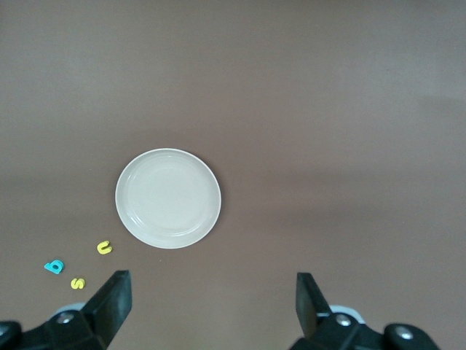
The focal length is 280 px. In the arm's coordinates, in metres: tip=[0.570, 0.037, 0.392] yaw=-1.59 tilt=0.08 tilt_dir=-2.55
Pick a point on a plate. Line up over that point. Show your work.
Plate: pixel (167, 193)
Going straight down, the gripper lands at: (217, 169)
Error right in the picture ≈ -0.097 m
Error up in the picture ≈ -0.045 m
Picture right, in the arm's axes = (cos(yaw), sin(yaw)) = (cos(-1.59), sin(-1.59)) = (-0.019, -1.000)
Picture up, in the arm's axes = (-sin(yaw), cos(yaw)) = (1.000, -0.019)
Move = error right · picture right + error up · picture up = -0.097 · (-0.019, -1.000) + (-0.045) · (1.000, -0.019) = (-0.043, 0.098) m
New position = tip + move = (0.570, 0.037) + (-0.043, 0.098) = (0.527, 0.135) m
Distance to move = √((-0.043)² + 0.098²) = 0.107 m
Lined up before moving (within 0.02 m)? 0.107 ≥ 0.02, so no
